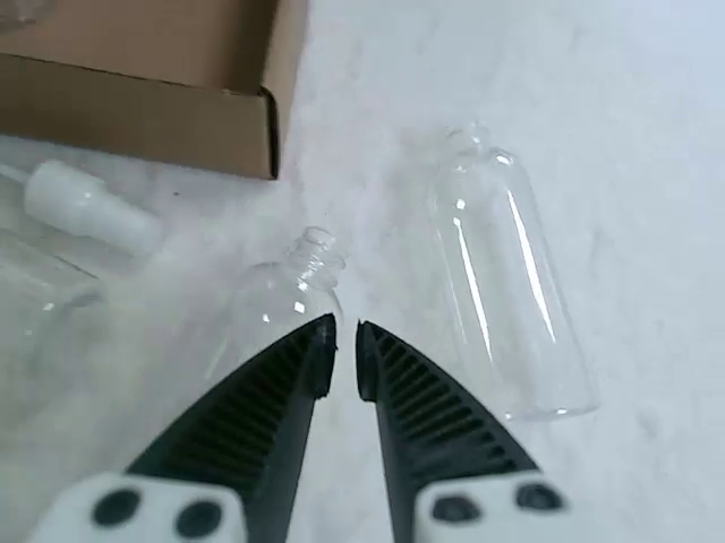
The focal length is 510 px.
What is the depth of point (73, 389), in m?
0.167
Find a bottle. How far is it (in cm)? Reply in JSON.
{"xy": [517, 338], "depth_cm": 19.5}
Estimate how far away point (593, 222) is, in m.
0.218
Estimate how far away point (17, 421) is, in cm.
16.2
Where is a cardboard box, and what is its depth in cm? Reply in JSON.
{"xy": [187, 101], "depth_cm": 15.5}
